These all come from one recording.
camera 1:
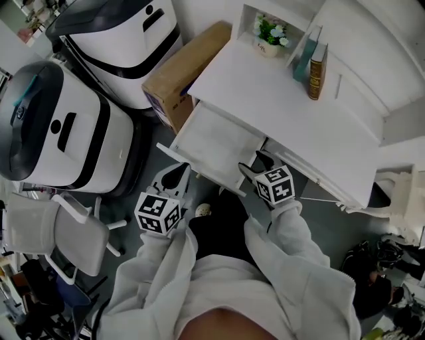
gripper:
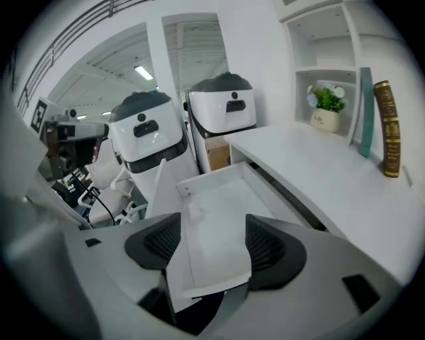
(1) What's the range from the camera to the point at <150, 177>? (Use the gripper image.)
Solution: About 68.0 cm.
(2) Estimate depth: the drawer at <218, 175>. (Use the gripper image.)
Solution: It's 39.8 cm away.
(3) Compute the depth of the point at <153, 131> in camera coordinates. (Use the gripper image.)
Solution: 58.9 cm or so.
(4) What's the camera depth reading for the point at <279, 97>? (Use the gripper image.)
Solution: Its depth is about 58.7 cm.
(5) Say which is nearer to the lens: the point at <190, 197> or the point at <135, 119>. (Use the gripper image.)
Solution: Should be the point at <190, 197>.
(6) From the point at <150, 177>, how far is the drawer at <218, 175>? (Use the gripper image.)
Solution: The distance is about 57.0 cm.
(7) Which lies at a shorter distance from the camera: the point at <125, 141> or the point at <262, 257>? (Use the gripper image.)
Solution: The point at <262, 257> is in front.
